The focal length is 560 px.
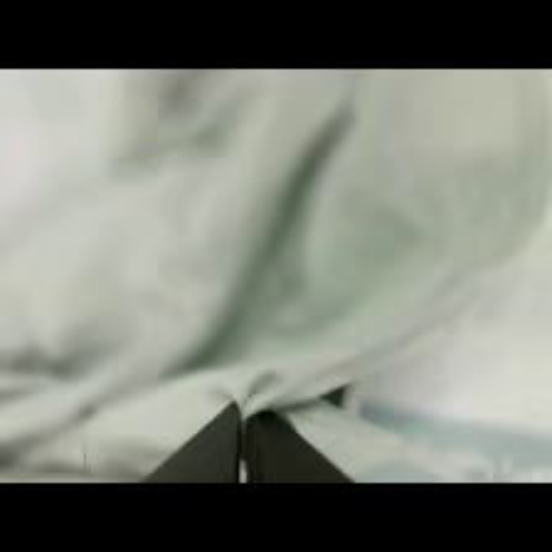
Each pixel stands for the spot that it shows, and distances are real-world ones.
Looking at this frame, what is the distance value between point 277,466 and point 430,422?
141 mm

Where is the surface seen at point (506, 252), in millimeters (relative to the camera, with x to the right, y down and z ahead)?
(108, -22, 230)

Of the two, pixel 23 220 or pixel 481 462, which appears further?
pixel 23 220

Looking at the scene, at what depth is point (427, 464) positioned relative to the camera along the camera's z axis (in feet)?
0.858

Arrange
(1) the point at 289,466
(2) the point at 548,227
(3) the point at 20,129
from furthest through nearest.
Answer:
(3) the point at 20,129 > (2) the point at 548,227 > (1) the point at 289,466

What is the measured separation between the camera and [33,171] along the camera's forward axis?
31.5 cm

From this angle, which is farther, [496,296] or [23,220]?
[23,220]

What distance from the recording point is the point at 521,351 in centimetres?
23.5

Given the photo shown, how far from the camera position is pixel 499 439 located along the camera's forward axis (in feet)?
0.808

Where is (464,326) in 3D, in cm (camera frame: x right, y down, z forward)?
(9.7, 0.8, 24.3)

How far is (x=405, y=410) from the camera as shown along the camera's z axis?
261 mm

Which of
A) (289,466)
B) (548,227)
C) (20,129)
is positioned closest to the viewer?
(289,466)

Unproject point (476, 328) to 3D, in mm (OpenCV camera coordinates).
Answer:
(101, 9, 241)

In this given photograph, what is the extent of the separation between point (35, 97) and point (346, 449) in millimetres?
244

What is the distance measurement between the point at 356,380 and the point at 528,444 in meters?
0.076

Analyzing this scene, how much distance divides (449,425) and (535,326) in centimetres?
5.7

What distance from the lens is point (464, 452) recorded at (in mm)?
254

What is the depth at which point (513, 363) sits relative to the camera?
23.7 centimetres

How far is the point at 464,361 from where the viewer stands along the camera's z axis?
9.68 inches

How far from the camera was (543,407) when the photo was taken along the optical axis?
0.236 meters

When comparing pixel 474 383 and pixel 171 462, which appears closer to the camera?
pixel 171 462

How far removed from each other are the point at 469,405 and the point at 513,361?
27mm

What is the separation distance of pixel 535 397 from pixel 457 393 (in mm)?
31
